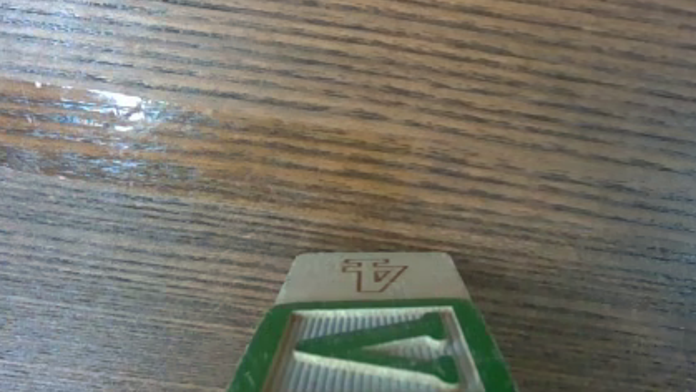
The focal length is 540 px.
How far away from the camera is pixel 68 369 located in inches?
4.66

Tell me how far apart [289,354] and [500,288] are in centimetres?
5.7

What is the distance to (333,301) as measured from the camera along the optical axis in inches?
3.22

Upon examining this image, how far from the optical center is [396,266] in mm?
97

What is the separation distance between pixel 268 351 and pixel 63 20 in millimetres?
77

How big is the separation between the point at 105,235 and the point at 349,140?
0.05 meters

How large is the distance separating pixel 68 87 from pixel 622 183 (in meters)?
0.11

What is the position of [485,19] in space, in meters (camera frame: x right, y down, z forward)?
(0.026, -0.033, 0.100)

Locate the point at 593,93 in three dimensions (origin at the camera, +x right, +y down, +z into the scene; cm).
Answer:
(4.7, -2.0, 10.1)

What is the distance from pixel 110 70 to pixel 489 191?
7.7 centimetres

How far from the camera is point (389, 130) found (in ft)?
0.34

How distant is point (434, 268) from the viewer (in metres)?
0.10

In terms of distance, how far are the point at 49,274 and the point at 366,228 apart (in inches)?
2.62

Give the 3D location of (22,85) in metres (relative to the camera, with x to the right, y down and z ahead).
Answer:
(-0.063, -0.021, 0.108)

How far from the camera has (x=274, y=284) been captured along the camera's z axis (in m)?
0.11

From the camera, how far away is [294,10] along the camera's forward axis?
0.10 metres

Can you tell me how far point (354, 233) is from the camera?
0.357 ft

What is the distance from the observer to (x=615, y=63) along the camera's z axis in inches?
3.93
